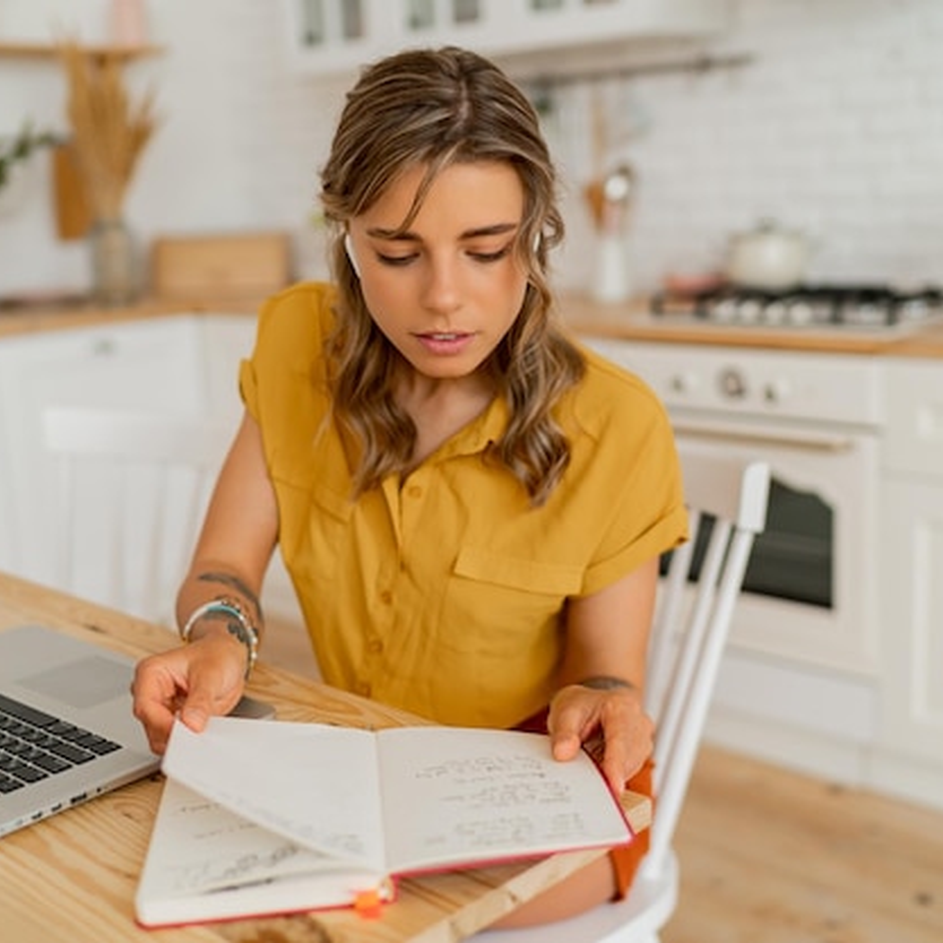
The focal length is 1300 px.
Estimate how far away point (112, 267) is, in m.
3.898
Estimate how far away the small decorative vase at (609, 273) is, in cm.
343.5
